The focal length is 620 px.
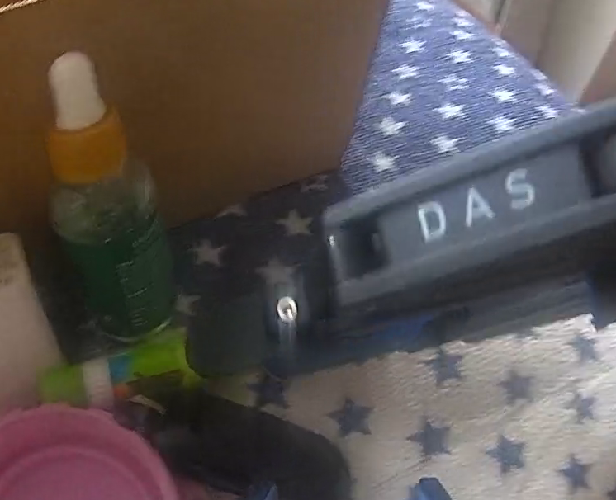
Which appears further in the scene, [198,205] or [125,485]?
[198,205]

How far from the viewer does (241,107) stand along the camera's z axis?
218 mm

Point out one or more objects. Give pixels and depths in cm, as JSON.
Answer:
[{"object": "green tube", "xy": [118, 372], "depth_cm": 18.8}, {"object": "star-patterned cloth", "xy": [506, 430], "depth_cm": 20.9}]

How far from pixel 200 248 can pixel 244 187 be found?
0.108 feet

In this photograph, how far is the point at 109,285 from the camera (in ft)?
0.619

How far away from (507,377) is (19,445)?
0.575 feet

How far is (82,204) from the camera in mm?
172

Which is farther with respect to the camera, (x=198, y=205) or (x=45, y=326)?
(x=198, y=205)

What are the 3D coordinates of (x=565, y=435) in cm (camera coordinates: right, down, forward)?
(9.7, 6.8, 21.1)

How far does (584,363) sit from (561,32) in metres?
1.120

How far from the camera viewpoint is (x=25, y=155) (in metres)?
0.174

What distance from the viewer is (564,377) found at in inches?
8.94

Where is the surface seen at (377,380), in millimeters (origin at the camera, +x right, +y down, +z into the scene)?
(25, 46, 215)

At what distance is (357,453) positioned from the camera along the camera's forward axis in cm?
19.6

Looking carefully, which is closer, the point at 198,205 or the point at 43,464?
the point at 43,464

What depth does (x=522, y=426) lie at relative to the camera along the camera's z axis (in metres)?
0.211

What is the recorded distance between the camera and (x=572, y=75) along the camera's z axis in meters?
1.185

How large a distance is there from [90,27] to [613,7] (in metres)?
1.164
